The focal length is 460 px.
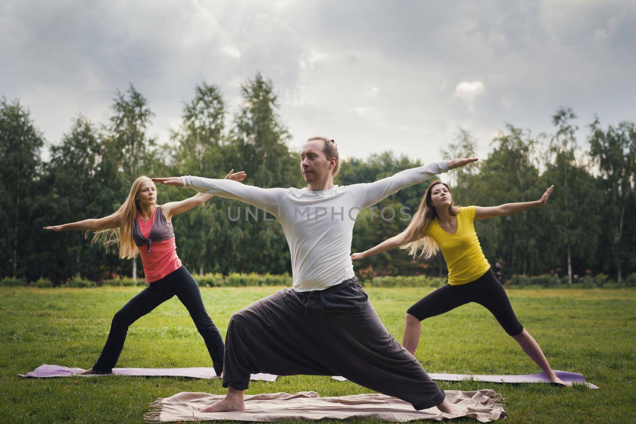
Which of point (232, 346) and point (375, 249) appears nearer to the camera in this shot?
point (232, 346)

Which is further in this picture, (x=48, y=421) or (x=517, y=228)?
(x=517, y=228)

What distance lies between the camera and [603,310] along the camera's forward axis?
12594 millimetres

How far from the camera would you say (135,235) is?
5.08m

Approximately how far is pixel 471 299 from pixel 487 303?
17 centimetres

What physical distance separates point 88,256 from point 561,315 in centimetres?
2505

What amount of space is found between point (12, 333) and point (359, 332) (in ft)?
23.1

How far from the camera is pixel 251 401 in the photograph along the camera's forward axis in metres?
4.21

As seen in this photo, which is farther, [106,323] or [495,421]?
[106,323]

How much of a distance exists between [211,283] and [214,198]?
28.4 feet

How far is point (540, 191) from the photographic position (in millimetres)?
26594

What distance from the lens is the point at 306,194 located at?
11.7 feet

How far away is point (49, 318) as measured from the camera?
984 centimetres

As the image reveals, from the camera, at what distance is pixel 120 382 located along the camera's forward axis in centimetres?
480

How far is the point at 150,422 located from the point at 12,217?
2695cm

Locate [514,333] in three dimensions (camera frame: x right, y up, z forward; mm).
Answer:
(2047, -1260, 4797)

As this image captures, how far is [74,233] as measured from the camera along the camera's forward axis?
26.6 metres

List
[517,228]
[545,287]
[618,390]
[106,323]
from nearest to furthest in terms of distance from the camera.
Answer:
[618,390], [106,323], [545,287], [517,228]

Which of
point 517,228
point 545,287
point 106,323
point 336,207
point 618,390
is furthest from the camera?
point 517,228

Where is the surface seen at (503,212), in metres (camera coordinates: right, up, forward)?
(1.95, -0.01, 4.86)

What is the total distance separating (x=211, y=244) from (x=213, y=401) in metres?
24.5

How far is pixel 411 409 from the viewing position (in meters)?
4.00

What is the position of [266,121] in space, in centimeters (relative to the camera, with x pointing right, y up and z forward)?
(-323, 566, 2895)
